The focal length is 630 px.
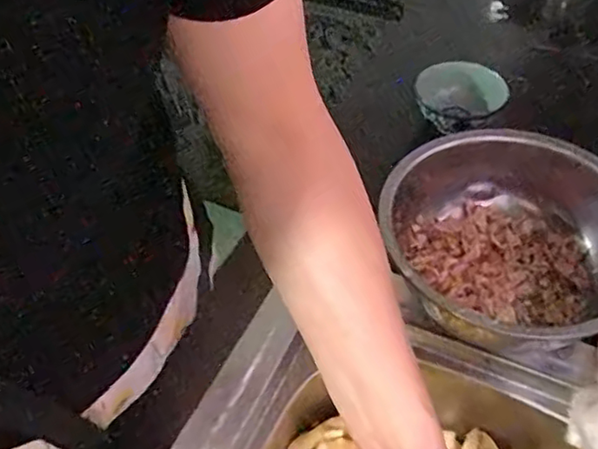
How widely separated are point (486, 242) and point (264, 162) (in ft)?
1.08

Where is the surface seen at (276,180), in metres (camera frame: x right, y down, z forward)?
(-0.014, -0.028, 0.397)

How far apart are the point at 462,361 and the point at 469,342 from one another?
22 mm

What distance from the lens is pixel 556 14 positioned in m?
1.08

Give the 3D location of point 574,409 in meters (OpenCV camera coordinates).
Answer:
(0.241, 0.162, 0.546)

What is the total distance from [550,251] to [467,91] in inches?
9.62

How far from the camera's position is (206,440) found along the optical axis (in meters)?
0.53

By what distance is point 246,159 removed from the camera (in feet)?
1.31

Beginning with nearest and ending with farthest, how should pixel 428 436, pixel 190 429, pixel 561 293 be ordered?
1. pixel 428 436
2. pixel 190 429
3. pixel 561 293

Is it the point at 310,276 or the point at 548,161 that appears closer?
the point at 310,276

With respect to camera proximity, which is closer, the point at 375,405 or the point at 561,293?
the point at 375,405

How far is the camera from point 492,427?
663 mm

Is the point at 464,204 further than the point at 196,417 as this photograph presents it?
Yes

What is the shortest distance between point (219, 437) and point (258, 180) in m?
0.25

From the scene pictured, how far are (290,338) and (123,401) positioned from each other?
0.17 meters

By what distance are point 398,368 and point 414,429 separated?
1.40 inches

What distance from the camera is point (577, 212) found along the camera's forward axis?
0.64 meters

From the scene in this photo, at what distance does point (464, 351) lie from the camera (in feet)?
1.96

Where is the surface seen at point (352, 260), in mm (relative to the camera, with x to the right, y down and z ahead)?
(34, 23, 394)

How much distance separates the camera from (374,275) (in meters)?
0.39

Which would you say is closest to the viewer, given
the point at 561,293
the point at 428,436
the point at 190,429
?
the point at 428,436

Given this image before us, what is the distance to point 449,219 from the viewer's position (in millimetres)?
675

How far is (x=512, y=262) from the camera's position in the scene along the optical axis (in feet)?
2.12
